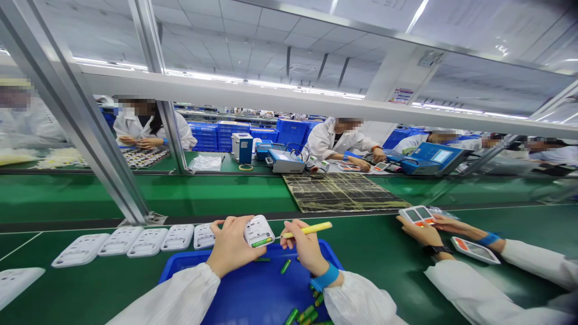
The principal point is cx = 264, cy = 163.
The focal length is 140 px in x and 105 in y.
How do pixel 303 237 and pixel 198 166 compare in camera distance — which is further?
pixel 198 166

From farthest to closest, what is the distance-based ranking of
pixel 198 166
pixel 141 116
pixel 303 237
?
pixel 141 116
pixel 198 166
pixel 303 237

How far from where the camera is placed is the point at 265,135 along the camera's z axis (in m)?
2.712

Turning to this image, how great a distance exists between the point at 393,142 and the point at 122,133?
534.2 cm

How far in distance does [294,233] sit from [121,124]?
1.366 meters

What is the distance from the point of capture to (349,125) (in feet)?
3.409

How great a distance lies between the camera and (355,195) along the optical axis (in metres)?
0.687

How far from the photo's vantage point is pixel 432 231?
457mm

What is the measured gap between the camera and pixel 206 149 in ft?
9.963

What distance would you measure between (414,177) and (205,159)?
161.6 cm

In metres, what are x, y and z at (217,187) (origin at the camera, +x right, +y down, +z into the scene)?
(-0.259, 0.179, 0.788)

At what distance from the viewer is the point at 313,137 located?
1147 mm

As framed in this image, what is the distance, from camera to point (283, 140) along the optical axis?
2886 millimetres

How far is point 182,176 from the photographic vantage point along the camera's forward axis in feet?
2.521

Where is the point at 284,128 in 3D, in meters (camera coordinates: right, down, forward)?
(0.381, -0.884, 2.745)

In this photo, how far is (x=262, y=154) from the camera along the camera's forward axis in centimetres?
96.2

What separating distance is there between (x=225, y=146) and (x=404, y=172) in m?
2.720

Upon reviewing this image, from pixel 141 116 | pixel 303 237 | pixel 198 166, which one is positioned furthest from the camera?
pixel 141 116

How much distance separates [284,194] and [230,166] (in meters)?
0.418

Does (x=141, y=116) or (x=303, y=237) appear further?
(x=141, y=116)

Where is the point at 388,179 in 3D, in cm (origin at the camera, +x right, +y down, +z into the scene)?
(109.5, 18.7, 125.6)

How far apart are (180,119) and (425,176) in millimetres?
2002
